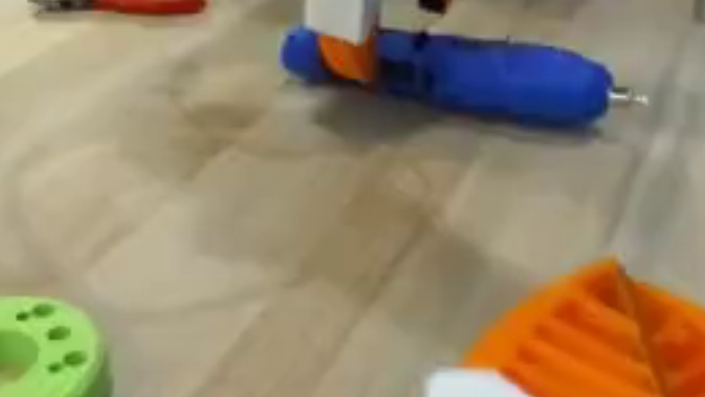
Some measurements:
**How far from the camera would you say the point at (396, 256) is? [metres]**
0.488 meters

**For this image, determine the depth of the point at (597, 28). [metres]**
0.724 meters

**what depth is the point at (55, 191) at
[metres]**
0.544 meters

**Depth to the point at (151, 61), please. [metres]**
0.686 meters

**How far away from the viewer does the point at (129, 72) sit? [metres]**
0.670 meters

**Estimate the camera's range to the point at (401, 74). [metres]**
0.607 meters

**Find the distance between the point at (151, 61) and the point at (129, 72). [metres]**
0.022 meters

